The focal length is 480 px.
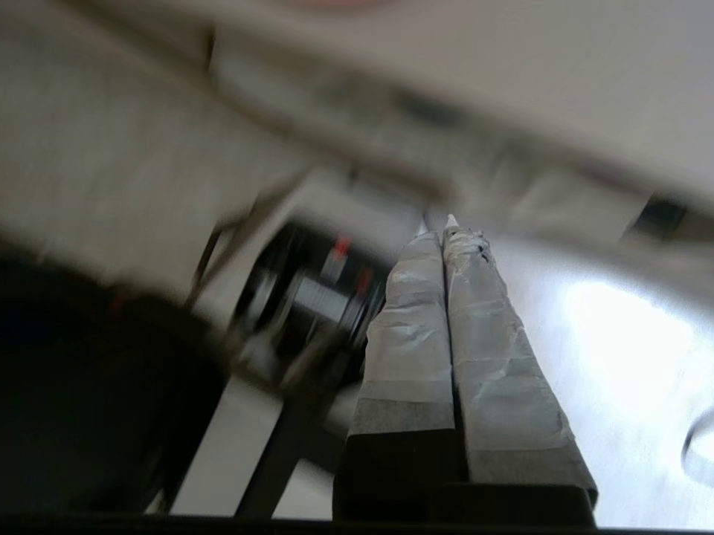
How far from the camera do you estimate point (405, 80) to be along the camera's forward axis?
29.0 centimetres

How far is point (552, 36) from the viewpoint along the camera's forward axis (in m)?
0.263

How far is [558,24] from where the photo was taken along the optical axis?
10.33 inches

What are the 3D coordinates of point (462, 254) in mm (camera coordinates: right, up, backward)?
(27, 3, -118)

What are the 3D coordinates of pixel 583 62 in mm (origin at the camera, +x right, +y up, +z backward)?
(130, 117, -260)

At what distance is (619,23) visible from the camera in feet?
0.832

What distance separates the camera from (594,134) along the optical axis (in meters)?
0.262

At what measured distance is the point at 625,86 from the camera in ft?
0.837

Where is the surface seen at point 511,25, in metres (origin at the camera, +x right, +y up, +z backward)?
(0.090, 0.141, -0.269)

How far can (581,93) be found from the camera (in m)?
0.262

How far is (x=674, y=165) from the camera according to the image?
0.251m

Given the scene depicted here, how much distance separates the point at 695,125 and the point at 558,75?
81 mm

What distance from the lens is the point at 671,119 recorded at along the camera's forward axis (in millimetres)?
250
